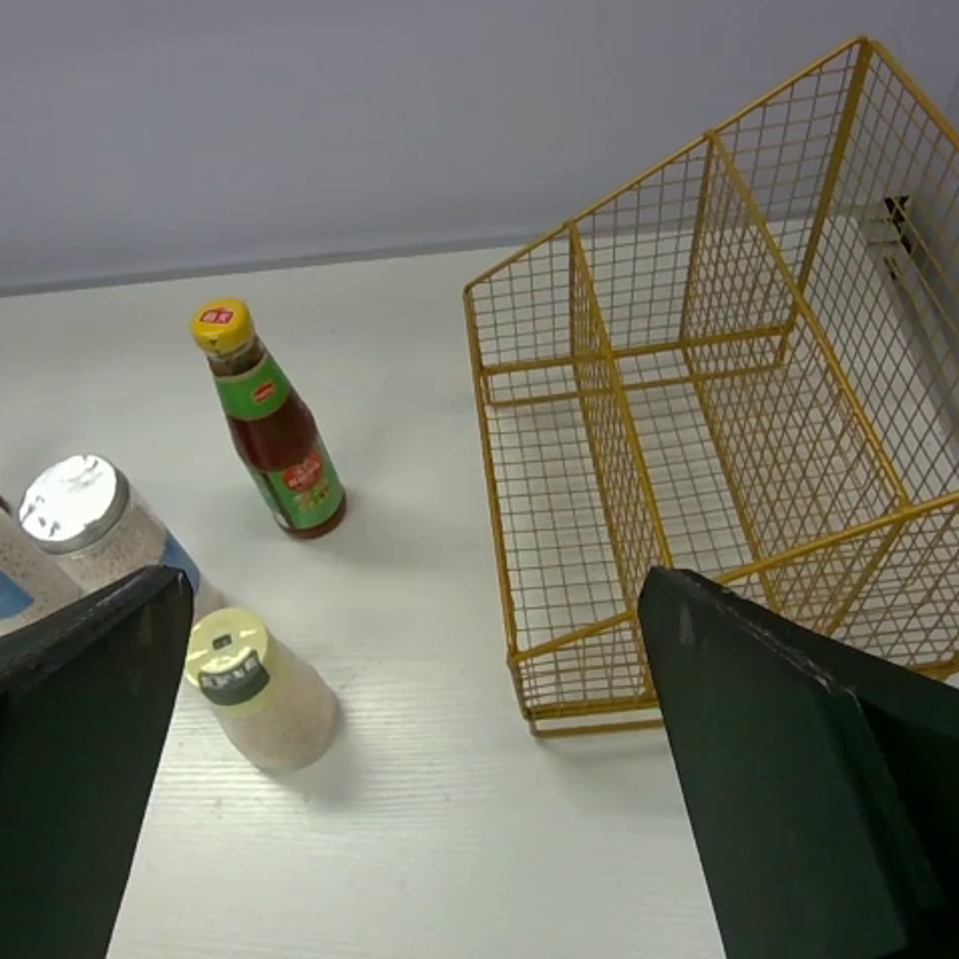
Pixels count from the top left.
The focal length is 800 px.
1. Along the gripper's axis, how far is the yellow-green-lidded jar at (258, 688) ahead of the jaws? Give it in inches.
About 4 inches, forward only.
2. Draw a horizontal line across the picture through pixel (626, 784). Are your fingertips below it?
No.
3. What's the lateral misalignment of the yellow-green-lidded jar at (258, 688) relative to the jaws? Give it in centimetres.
8 centimetres left to line up with the yellow-green-lidded jar at (258, 688).
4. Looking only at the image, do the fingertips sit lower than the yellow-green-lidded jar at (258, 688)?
No.
